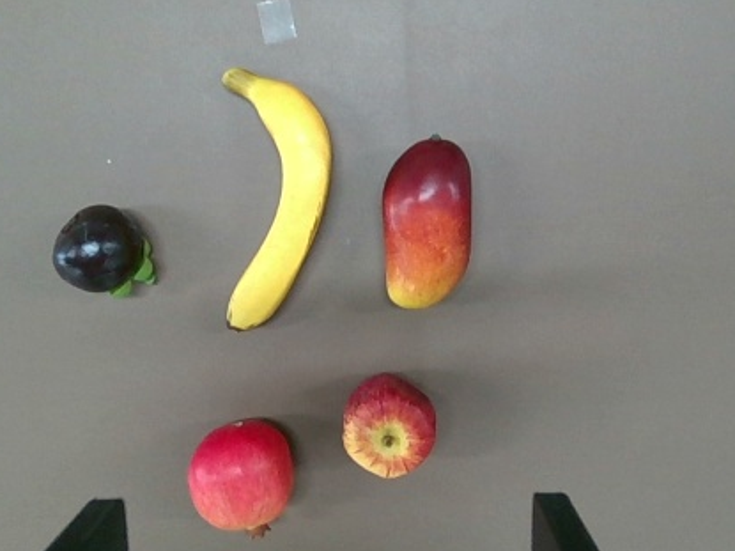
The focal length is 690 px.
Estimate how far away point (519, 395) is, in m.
0.54
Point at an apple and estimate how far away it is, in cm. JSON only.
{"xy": [390, 413], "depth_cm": 48.3}
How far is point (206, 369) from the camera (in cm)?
53.7
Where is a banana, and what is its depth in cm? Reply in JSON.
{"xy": [294, 124], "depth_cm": 47.8}
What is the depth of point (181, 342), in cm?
53.4
